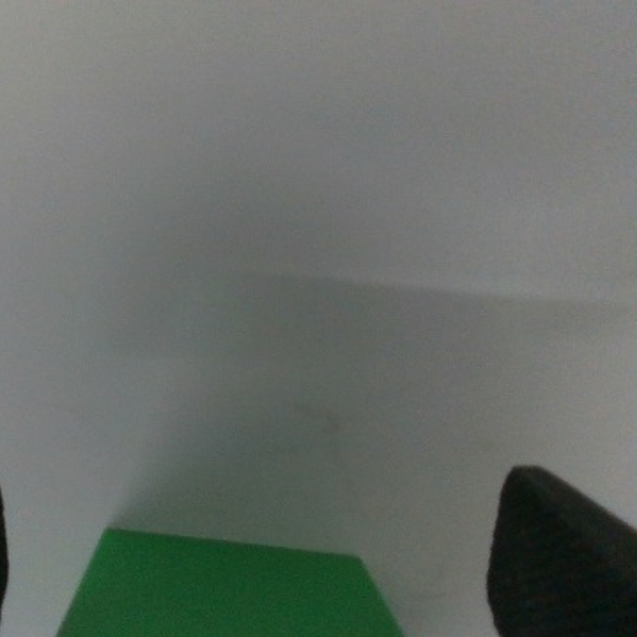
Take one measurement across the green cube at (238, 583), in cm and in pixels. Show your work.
Real span ≈ 5.6 cm
Edges: (80, 583), (374, 583)
Span in the image = 374 - 80 = 294 px
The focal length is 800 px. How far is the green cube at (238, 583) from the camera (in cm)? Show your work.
Distance = focal length * real span / span in the image = 800 * 5.6 / 294 = 15.2 cm
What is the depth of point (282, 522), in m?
0.150
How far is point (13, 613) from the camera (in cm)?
15.0
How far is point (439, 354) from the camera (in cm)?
14.8
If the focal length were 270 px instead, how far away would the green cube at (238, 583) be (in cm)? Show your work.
Distance = focal length * real span / span in the image = 270 * 5.6 / 294 = 5.1 cm
